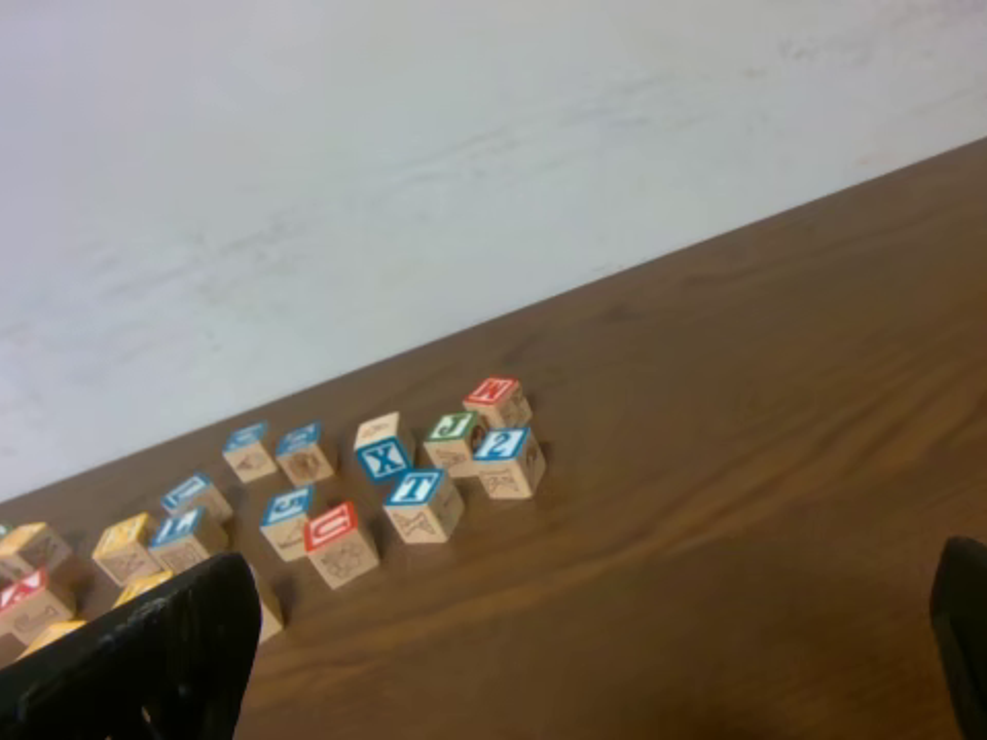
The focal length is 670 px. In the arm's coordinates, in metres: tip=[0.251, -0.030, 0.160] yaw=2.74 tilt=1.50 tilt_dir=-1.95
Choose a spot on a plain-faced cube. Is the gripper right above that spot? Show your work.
Plain-faced cube: at (338, 551)
Going straight down, the gripper lands: below the image
Offset right in the image ≈ -0.187 m
Offset up in the image ≈ 0.204 m
Image right, in the arm's axes = (cos(yaw), sin(yaw)) = (cos(2.74), sin(2.74)) = (-0.920, 0.391)
Image up, in the arm's axes = (-sin(yaw), cos(yaw)) = (-0.391, -0.920)
Move = offset right × image right + offset up × image up = -0.187 × (-0.920, 0.391) + 0.204 × (-0.391, -0.920) = (0.092, -0.261) m
Goal = tip + move = (0.251, -0.030) + (0.092, -0.261) = (0.343, -0.291) m
Distance to move = √(0.092² + (-0.261)²) = 0.277 m
Lined up (within 0.02 m)? 0.277 ≥ 0.02, so no
